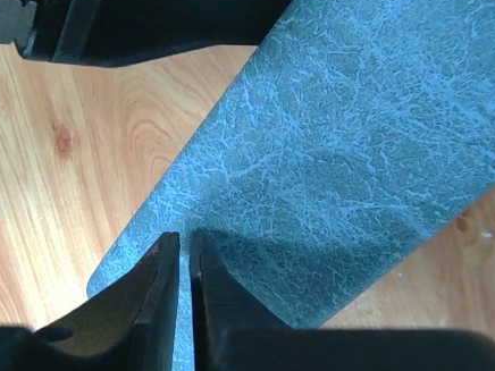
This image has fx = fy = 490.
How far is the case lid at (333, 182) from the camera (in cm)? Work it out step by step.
True size ≈ 6.4 cm
Edges: (241, 71), (398, 260)
Size in the image = √((398 − 241)² + (260 − 71)²) = 246 px
Distance from the camera = focal length × true size ÷ size in the image = 490 × 6.4 ÷ 246 = 12.7 cm
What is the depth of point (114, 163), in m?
0.212
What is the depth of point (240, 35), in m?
0.130
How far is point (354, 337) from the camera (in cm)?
3.3
